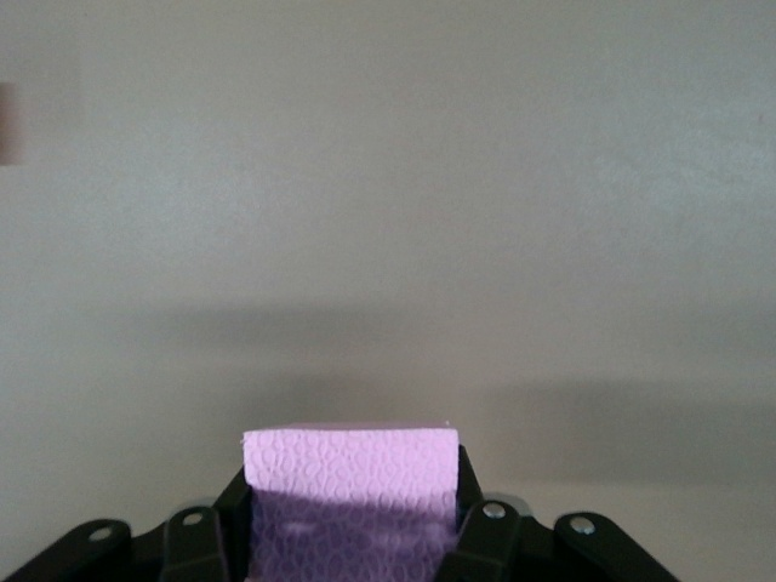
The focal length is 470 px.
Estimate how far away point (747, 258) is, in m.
0.28
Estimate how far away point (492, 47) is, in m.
0.29
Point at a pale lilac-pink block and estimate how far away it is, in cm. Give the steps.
Location: (354, 503)
Edge pixels: (254, 503), (455, 503)
Size in pixels = 455 - 254 = 201 px
True size ≈ 5.4 cm
Distance from the camera = focal length · true size / size in pixels = 470 · 5.4 / 201 = 12.6 cm
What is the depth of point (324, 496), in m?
0.12
